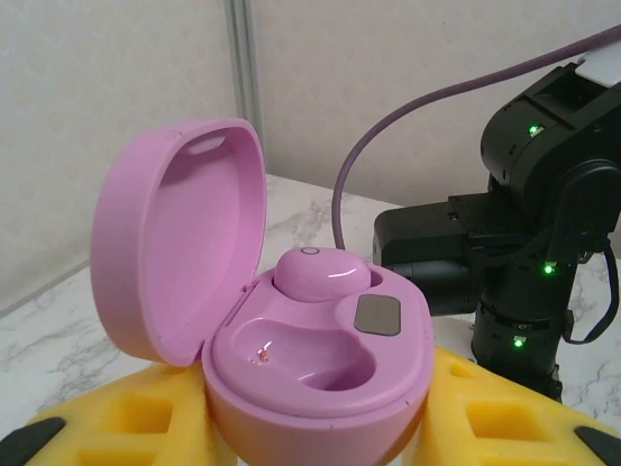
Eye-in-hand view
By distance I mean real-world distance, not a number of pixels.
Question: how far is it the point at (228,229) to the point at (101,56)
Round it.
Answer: 24 inches

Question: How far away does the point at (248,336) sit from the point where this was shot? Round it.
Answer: 3 inches

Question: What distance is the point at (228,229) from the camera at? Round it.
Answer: 4 inches

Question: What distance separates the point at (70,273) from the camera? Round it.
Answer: 25 inches

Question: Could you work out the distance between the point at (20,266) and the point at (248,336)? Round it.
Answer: 24 inches

